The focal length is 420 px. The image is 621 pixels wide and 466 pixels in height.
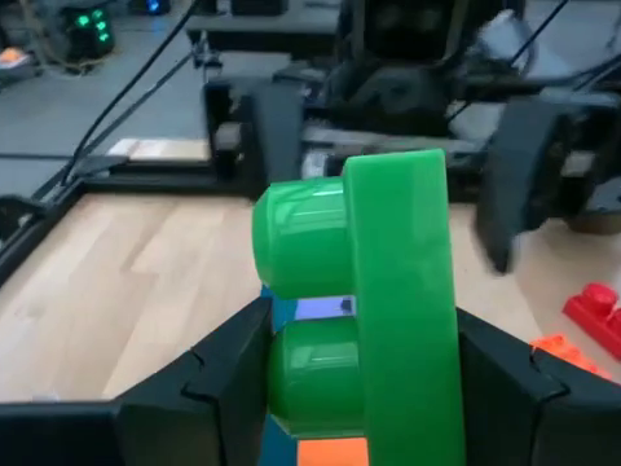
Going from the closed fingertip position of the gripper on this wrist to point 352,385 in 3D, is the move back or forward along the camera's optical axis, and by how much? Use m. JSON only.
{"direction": "back", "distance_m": 0.027}

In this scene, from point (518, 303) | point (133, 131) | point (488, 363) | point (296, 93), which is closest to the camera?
point (488, 363)

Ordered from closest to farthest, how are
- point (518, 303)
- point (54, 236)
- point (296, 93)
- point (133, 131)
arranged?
point (296, 93) < point (518, 303) < point (54, 236) < point (133, 131)

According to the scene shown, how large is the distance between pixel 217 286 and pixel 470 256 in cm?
27.7

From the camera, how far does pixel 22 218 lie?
0.501m

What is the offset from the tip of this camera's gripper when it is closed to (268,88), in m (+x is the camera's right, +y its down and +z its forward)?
(-0.027, -0.082, 0.069)

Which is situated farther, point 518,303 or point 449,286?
point 518,303

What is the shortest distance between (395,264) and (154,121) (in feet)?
10.702

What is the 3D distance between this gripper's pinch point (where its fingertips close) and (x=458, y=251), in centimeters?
40.0

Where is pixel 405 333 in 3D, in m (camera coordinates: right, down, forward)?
(0.017, 0.018, 0.076)

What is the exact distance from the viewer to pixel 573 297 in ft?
1.272

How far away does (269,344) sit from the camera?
0.092 m

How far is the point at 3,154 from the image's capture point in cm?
264.3

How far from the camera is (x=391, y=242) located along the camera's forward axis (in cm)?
7.6

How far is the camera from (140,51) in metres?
4.696

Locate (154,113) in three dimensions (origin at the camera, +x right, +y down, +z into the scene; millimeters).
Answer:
(-1175, -901, 3135)

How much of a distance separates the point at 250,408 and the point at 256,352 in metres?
0.010

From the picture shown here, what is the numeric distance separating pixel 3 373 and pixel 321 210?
1.267 ft

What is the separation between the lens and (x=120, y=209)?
0.542m

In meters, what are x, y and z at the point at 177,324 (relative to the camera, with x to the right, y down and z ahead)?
(-0.124, 0.085, 0.388)

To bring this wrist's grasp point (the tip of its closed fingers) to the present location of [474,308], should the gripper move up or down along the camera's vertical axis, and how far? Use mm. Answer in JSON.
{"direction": "down", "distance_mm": 53}

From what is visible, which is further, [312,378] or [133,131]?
[133,131]

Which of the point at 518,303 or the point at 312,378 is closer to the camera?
the point at 312,378

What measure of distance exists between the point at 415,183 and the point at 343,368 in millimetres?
39

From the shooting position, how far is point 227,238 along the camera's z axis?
0.494 meters

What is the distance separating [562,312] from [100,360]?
0.426 m

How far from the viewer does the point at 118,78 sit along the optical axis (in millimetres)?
3942
